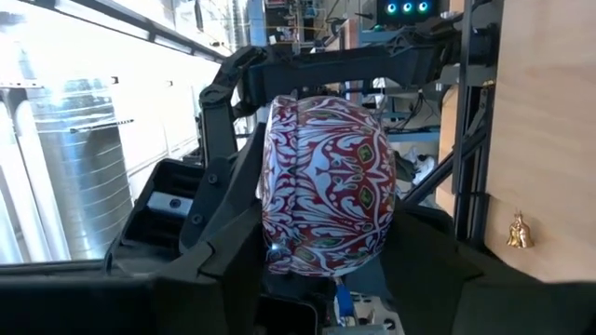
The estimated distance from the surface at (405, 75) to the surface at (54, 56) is 2.3m.
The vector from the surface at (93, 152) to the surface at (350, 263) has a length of 2.6m.
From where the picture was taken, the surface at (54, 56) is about 1.9m away.
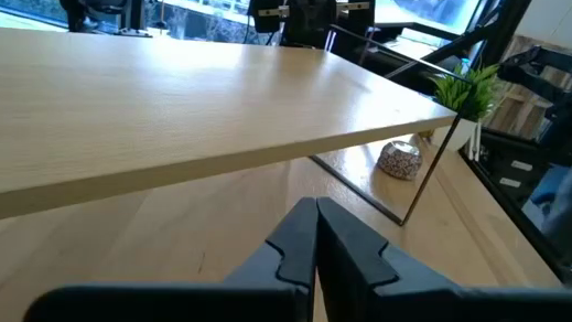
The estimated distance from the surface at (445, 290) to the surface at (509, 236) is 0.5m.
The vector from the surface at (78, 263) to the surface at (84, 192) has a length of 0.2m.
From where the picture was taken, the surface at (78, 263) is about 0.3m away.
